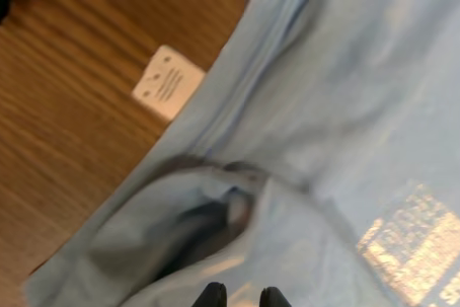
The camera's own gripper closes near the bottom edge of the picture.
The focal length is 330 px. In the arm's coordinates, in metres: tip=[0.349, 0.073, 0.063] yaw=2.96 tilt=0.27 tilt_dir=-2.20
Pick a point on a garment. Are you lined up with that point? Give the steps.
Garment: at (387, 104)
Spot straight below the gripper: (226, 221)
Gap right in the picture ~ 0.079 m
Gap up in the picture ~ 0.058 m
Picture right, in the arm's axes = (cos(yaw), sin(yaw)) = (cos(2.96), sin(2.96)) = (-0.984, 0.181)
Picture up, in the arm's axes = (-sin(yaw), cos(yaw)) = (-0.181, -0.984)
Move = gap right * picture right + gap up * picture up = 0.079 * (-0.984, 0.181) + 0.058 * (-0.181, -0.984) = (-0.088, -0.043) m
New position = tip + move = (0.349, 0.073) + (-0.088, -0.043) = (0.261, 0.030) m
Distance to move = sqrt((-0.088)**2 + (-0.043)**2) = 0.098 m
Lined up (within 0.02 m)? 0.098 >= 0.02, so no
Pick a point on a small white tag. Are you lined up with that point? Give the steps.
Small white tag: at (173, 76)
Spot straight below the gripper: (226, 221)
Gap right in the picture ~ -0.024 m
Gap up in the picture ~ 0.068 m
Picture right, in the arm's axes = (cos(yaw), sin(yaw)) = (cos(2.96), sin(2.96)) = (-0.984, 0.181)
Picture up, in the arm's axes = (-sin(yaw), cos(yaw)) = (-0.181, -0.984)
Move = gap right * picture right + gap up * picture up = -0.024 * (-0.984, 0.181) + 0.068 * (-0.181, -0.984) = (0.011, -0.071) m
New position = tip + move = (0.349, 0.073) + (0.011, -0.071) = (0.360, 0.002) m
Distance to move = sqrt(0.011**2 + (-0.071)**2) = 0.072 m
Lined up (within 0.02 m)? 0.072 >= 0.02, so no
